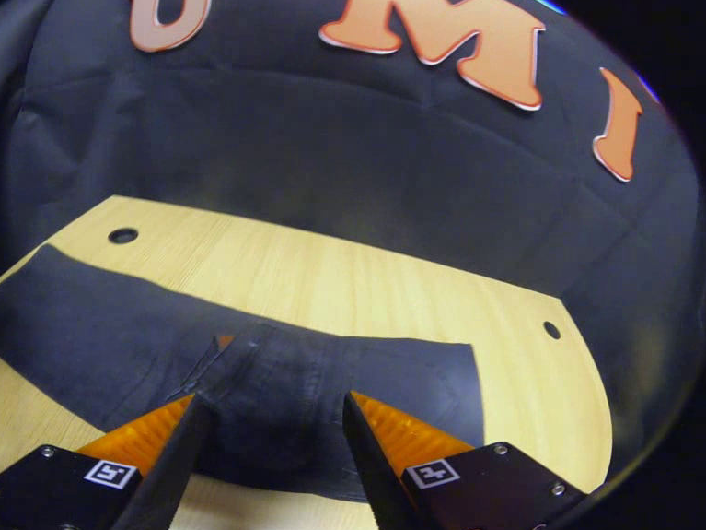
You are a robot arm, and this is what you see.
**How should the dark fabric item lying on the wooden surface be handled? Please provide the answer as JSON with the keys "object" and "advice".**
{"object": "dark fabric item", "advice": "Pinch an edge or a raised fold of the fabric and lift it slowly, so that it does not slip or bunch up."}

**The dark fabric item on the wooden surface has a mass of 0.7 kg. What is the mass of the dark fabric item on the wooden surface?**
The mass of the dark fabric item is 0.7 kg.

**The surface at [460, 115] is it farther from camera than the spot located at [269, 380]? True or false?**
True.

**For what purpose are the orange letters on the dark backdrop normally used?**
Such letters are normally used to display a word or a name.

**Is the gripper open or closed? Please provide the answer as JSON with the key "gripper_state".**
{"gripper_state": "open"}

